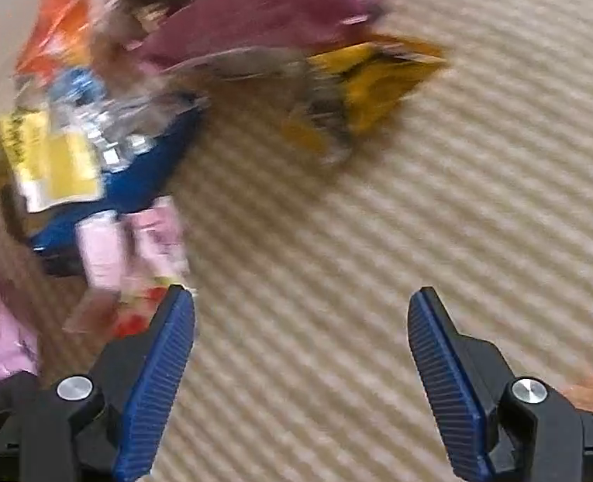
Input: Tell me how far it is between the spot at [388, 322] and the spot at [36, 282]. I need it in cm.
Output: The distance is about 21.8 centimeters.
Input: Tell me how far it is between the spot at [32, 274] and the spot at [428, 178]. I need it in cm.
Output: The distance is about 24.6 centimeters.
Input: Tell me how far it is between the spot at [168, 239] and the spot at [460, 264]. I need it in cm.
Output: The distance is about 12.7 centimeters.
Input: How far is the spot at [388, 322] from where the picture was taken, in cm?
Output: That's 18.7 centimeters.
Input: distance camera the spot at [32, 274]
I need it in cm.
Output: The depth is 27.6 centimeters.
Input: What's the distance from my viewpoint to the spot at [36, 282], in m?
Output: Roughly 0.271 meters from the viewpoint.
